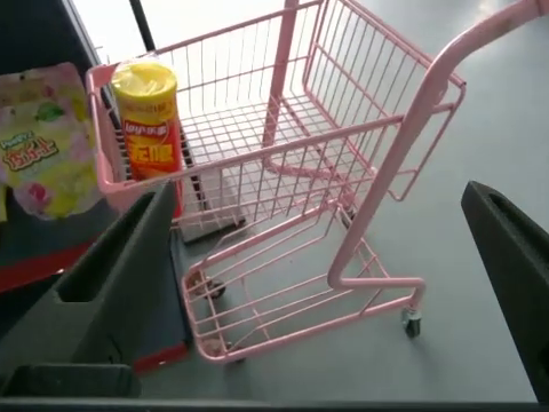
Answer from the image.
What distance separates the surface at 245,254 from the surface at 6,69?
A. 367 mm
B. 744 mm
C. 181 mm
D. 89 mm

B

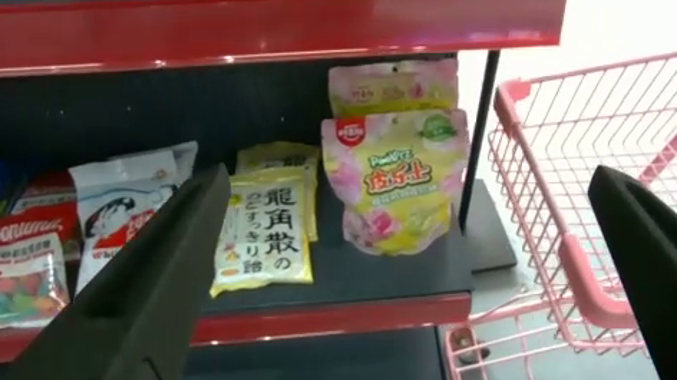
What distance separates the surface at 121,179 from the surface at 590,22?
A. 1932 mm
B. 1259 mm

A

